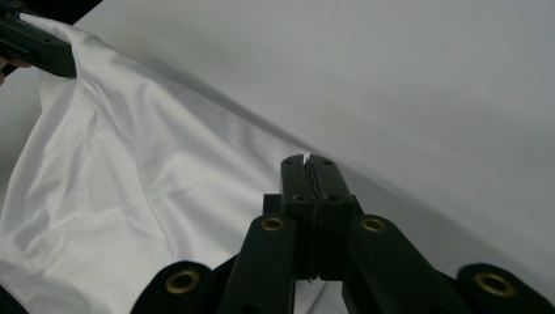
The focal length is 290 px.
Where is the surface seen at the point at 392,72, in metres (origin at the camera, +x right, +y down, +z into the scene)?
(0.069, -0.051, 0.170)

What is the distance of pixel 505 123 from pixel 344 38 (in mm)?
112

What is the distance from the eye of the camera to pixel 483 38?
0.160 meters

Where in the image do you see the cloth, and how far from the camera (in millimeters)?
(130, 162), 174 millimeters

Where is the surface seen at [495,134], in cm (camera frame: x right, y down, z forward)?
(10.2, -1.1, 13.2)

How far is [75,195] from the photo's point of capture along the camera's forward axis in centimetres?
19.0

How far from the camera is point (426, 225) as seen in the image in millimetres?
122

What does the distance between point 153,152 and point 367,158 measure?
0.385 feet

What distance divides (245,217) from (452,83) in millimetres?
130

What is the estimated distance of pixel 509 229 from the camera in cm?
11.1

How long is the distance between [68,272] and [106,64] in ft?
0.418

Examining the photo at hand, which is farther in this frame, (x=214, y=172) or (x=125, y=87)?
(x=125, y=87)

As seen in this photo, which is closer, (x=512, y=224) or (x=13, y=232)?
(x=512, y=224)

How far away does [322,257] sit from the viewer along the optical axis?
0.248ft

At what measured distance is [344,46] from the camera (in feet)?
0.640

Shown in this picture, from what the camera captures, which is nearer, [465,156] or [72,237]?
[465,156]

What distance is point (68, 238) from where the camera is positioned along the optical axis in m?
0.180

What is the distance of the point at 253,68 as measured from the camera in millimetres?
217
